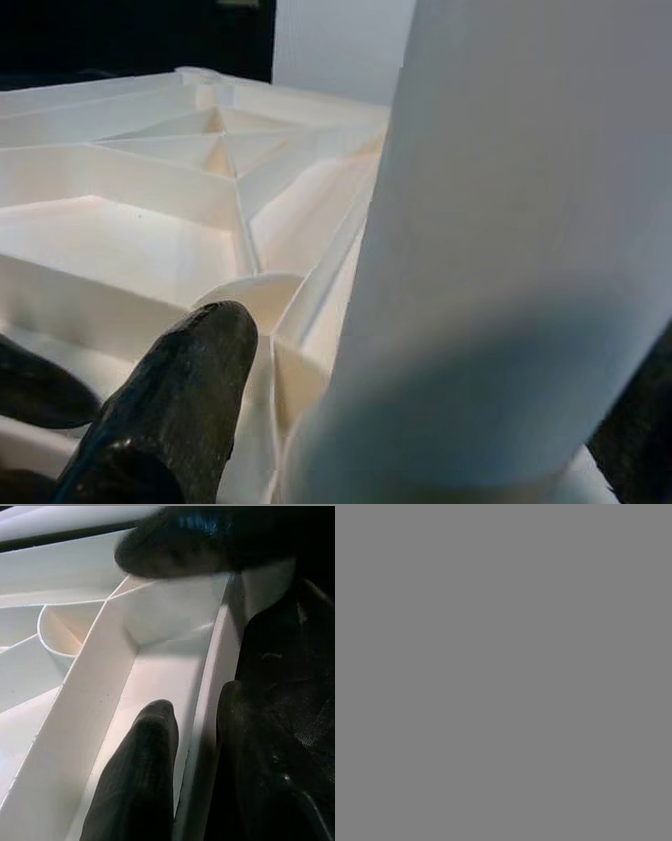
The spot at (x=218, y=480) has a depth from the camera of 7.6 cm.
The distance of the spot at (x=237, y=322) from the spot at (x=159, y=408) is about 3.2 cm.
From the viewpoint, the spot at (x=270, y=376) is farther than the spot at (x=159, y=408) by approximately 4.6 cm.
